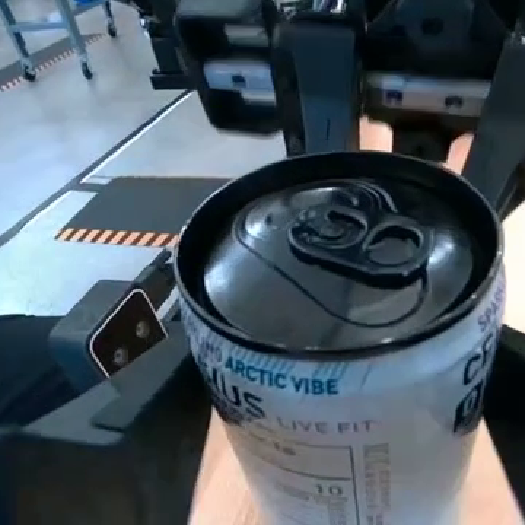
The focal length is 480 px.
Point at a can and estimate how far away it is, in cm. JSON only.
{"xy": [341, 277], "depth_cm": 7.8}
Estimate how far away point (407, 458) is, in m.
0.077
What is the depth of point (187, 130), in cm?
247.0
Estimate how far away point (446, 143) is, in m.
0.180
